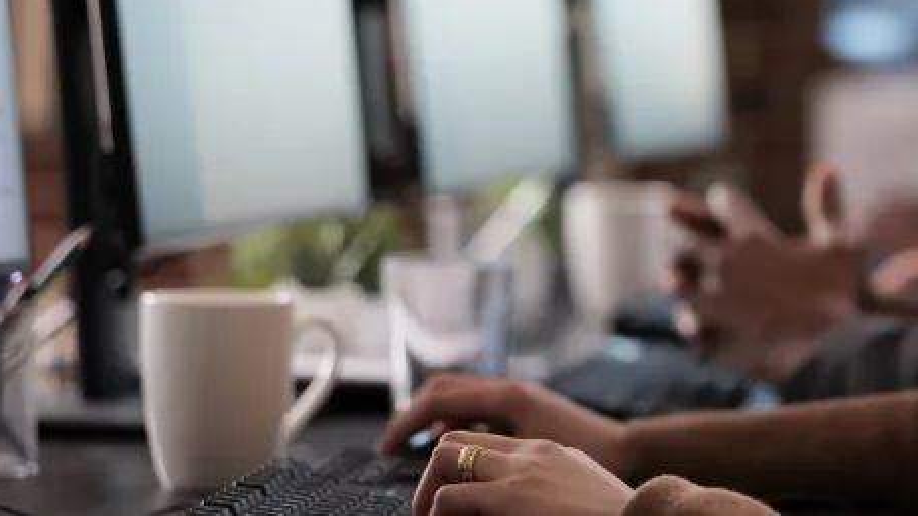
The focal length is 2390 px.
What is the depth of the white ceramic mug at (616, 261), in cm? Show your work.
Edges: (604, 181), (604, 323)
Actual span ≈ 13.8 cm
Span in pixels = 323 - 181 = 142 px
Depth = focal length × actual span / span in pixels = 2390 × 13.8 / 142 = 232.3 cm
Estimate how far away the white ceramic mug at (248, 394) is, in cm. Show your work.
Edges: (139, 372), (339, 372)
Actual span ≈ 10.9 cm
Span in pixels = 339 - 139 = 200 px
Depth = focal length × actual span / span in pixels = 2390 × 10.9 / 200 = 130.3 cm
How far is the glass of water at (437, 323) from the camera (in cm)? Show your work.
Edges: (398, 253), (398, 410)
Actual span ≈ 10.3 cm
Span in pixels = 410 - 253 = 157 px
Depth = focal length × actual span / span in pixels = 2390 × 10.3 / 157 = 156.8 cm
